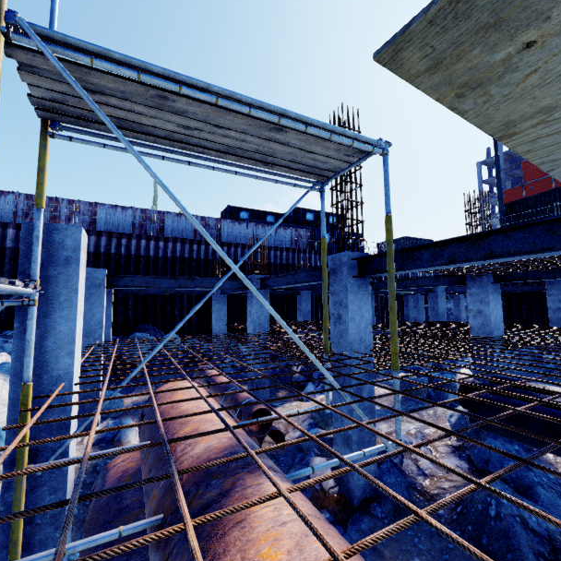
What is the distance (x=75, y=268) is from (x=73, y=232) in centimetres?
47

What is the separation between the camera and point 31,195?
57.3ft

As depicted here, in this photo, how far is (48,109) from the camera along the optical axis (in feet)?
11.0

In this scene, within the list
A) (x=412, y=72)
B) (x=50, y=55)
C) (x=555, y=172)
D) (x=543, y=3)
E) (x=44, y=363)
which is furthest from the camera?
(x=44, y=363)

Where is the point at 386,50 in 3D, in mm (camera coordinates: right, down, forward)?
(378, -822, 1029)

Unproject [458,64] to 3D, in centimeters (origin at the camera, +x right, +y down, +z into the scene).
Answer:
(67, -82, 109)

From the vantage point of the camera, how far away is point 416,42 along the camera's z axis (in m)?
1.00

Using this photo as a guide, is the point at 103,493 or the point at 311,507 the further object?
the point at 311,507

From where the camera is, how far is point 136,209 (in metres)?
19.9

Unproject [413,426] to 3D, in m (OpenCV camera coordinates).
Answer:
(3.47, 3.78, 7.67)

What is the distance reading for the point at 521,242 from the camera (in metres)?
3.45

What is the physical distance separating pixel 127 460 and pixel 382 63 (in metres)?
6.03

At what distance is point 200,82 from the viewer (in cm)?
286

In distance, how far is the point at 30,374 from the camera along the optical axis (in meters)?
3.31

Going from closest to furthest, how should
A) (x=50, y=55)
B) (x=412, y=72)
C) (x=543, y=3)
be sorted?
(x=543, y=3) → (x=412, y=72) → (x=50, y=55)

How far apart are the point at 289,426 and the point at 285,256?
1477 centimetres

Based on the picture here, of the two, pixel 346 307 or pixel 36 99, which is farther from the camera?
pixel 346 307

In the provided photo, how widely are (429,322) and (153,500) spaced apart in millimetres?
13715

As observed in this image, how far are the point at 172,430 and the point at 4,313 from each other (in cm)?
1647

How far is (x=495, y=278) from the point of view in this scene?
26.9 ft

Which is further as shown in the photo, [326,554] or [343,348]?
[343,348]

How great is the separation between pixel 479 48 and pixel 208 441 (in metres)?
3.51

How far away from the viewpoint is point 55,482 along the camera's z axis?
361cm
